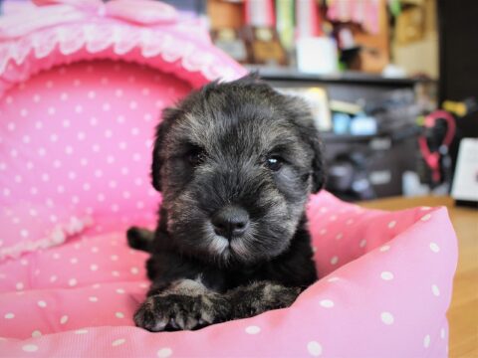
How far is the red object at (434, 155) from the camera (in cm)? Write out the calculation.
Endpoints: (451, 113), (431, 179)
True size ≈ 16.8 cm
Size in the image = √((451 - 431)² + (179 - 113)²) = 69 px
Focal length ≈ 360 px
Depth = focal length × true size / size in the image = 360 × 16.8 / 69 = 87.7 cm
